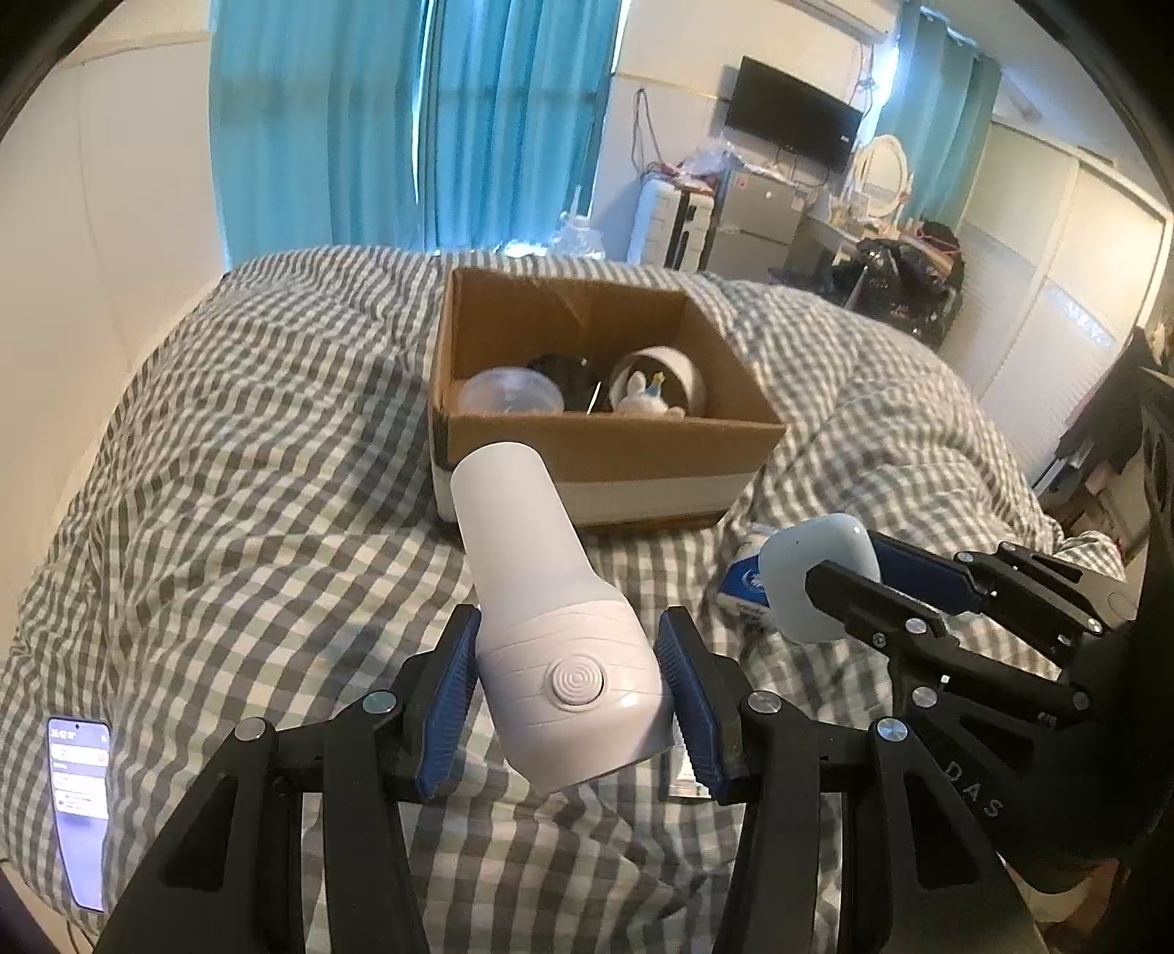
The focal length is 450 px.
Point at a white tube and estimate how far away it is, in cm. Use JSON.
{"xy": [580, 704], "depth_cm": 8.3}
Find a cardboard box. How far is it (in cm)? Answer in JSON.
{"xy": [650, 472], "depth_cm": 26.6}
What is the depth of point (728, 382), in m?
0.329
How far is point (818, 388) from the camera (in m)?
0.430
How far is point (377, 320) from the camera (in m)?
0.447
